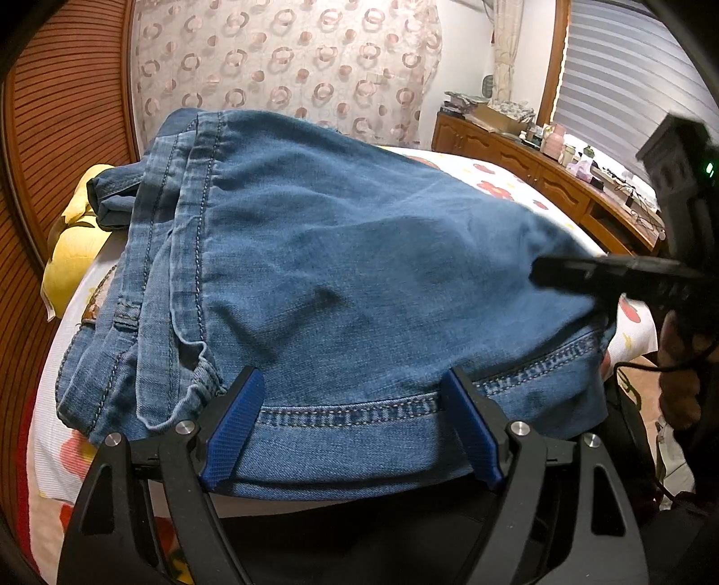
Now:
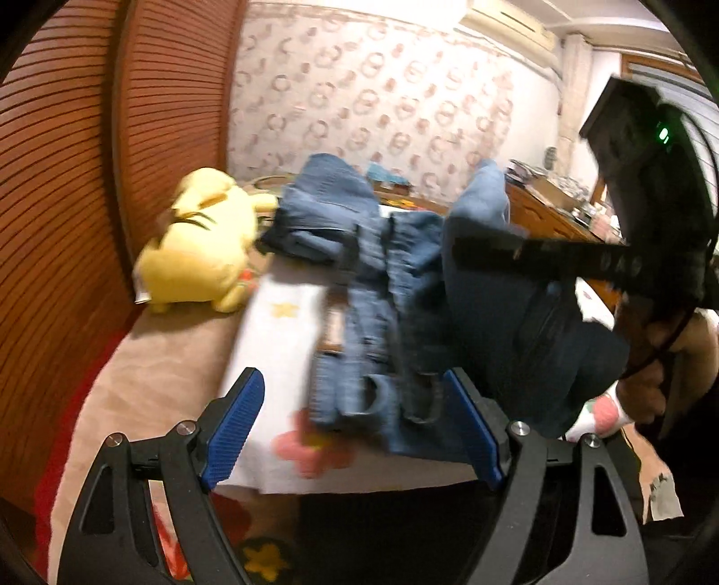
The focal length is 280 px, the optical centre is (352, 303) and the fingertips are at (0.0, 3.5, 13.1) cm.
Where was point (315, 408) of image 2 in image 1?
[58, 399]
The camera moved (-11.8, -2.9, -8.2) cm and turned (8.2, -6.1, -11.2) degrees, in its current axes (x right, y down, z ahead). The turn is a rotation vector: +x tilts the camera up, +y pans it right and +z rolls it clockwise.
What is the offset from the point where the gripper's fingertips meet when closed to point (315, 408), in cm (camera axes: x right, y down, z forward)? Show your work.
In image 1: (58, 399)
Lens distortion: too large to triangulate
Estimated depth ≈ 15.5 cm
Right of the camera ≈ -2.1 cm
Down from the camera ≈ 6.1 cm
From the fingertips = (right, down, depth) − fingertips = (-2.1, 6.1, 15.5) − (0.0, 3.5, 13.1) = (-2.1, 2.6, 2.4) cm
Between the fingers? no
